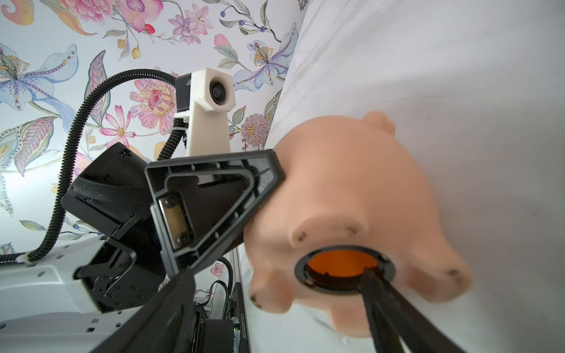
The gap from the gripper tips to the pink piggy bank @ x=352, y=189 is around 2.2 inches.
